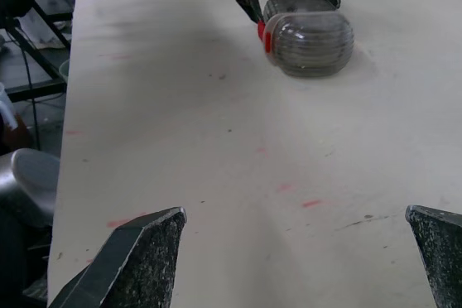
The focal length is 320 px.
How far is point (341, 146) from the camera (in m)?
0.21
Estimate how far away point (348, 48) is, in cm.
26.9
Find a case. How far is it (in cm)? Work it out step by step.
Location: (311, 32)
Edges: (261, 39), (353, 39)
Size in pixels = 353 − 261 = 92 px
Real size ≈ 7.8 cm
Depth = focal length × real size ÷ size in pixels = 320 × 7.8 ÷ 92 = 27.1 cm
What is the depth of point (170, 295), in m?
0.09
